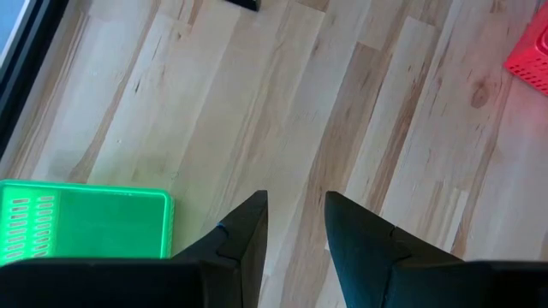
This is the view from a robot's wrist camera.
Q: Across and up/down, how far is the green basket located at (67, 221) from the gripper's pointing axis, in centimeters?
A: Left by 23.6 centimeters, down by 11.1 centimeters
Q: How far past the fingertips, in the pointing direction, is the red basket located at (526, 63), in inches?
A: 8.1 inches
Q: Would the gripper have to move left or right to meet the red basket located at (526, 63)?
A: Right
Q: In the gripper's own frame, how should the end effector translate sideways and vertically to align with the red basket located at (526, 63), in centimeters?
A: Right by 24.9 centimeters, up by 4.9 centimeters
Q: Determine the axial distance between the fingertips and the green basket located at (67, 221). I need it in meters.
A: 0.157 meters
